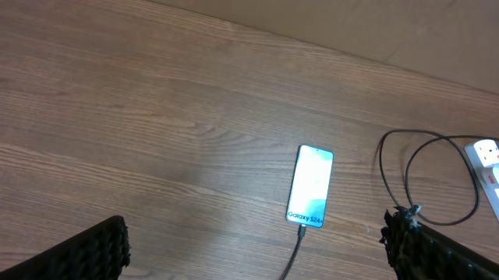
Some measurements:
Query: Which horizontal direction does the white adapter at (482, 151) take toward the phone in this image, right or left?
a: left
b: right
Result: a: left
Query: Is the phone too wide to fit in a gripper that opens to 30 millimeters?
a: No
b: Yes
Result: b: Yes
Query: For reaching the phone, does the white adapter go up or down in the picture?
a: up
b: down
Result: b: down
